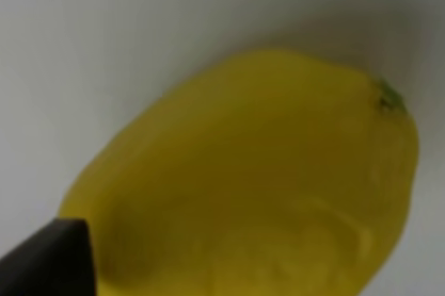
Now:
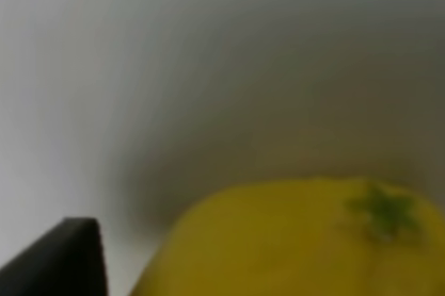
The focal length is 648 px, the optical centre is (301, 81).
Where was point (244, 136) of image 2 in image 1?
[230, 39]
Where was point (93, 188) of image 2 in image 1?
[118, 81]
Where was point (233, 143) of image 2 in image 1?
[222, 44]
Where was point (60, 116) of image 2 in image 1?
[101, 20]
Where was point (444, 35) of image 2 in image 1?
out of view
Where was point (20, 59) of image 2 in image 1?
out of view
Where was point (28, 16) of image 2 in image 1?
out of view
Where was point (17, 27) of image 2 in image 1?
out of view
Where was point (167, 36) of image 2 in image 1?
out of view
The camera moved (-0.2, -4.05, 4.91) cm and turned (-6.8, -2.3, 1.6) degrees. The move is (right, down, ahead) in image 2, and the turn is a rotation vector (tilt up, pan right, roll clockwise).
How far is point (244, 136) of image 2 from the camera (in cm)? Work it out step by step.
In image 1: (230, 39)
Lens distortion: small
With the camera's turn undone = (230, 39) rotated by (6.8, 2.3, -1.6) degrees = (253, -37)
Disparity in y = -37 - 136 = -173 px
Pixels from centre = -37 - 81 = -118 px
Depth = (focal length * move down - pixels from centre * move ahead) / disparity = (648 * (-4.05) - (-118) * 4.91) / (-173) = (-2624.4 - (-579.38)) / (-173) = -2045.02 / (-173) = 11.8 cm
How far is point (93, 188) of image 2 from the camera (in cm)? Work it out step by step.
In image 1: (118, 81)
Lens distortion: small
With the camera's turn undone = (118, 81) rotated by (6.8, 2.3, -1.6) degrees = (144, 9)
Disparity in y = 9 - 188 = -179 px
Pixels from centre = 9 - 81 = -72 px
Depth = (focal length * move down - pixels from centre * move ahead) / disparity = (648 * (-4.05) - (-72) * 4.91) / (-179) = (-2624.4 - (-353.52)) / (-179) = -2270.88 / (-179) = 12.7 cm
